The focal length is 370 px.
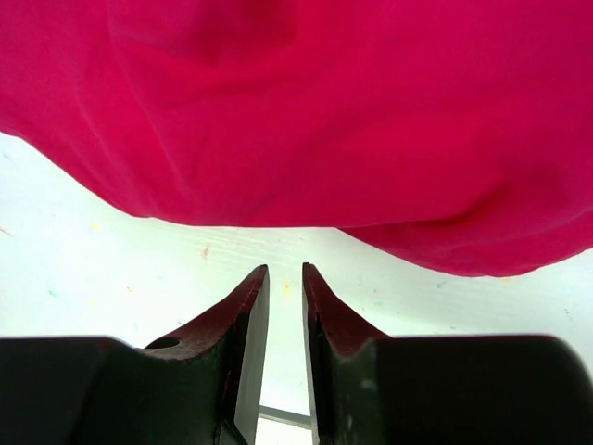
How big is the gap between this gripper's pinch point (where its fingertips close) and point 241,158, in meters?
0.06

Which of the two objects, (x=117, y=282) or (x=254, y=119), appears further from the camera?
(x=117, y=282)

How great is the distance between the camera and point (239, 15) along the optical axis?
14.5 cm

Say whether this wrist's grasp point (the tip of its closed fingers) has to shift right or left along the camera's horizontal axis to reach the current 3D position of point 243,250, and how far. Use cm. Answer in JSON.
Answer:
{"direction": "left", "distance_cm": 2.8}

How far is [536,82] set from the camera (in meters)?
0.14

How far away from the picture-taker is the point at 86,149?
0.20 meters

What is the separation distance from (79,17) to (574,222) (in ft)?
0.77

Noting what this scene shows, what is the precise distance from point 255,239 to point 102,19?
0.427 ft

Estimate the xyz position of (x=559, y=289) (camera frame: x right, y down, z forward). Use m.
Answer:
(0.136, 0.034, 0.189)

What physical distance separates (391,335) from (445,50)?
0.527 ft

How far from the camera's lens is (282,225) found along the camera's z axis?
16.9 cm

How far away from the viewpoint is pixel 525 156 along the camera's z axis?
14.4cm

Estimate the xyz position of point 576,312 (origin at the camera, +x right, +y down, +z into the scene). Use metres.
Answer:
(0.149, 0.047, 0.193)

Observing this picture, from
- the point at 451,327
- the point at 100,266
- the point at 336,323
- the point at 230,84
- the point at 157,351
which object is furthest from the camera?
the point at 100,266

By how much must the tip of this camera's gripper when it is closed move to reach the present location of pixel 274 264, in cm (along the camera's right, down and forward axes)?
(-0.9, 0.4, 6.9)

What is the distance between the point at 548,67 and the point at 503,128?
0.97 inches

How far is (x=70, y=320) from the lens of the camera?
28.6 cm

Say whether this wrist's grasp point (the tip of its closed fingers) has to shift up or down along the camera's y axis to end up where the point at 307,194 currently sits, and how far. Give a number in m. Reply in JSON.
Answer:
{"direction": "up", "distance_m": 0.033}

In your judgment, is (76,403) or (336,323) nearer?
(76,403)

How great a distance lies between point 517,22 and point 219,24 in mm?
111

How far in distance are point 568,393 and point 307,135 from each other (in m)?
0.14

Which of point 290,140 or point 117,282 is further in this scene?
point 117,282

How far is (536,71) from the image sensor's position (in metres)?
0.13

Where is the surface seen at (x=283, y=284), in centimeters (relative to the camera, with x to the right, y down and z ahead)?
(-0.9, 3.6, 22.4)

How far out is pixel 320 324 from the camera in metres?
0.09

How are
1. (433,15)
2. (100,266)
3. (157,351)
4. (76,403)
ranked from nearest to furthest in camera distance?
1. (76,403)
2. (157,351)
3. (433,15)
4. (100,266)

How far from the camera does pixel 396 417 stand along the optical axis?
0.03 metres
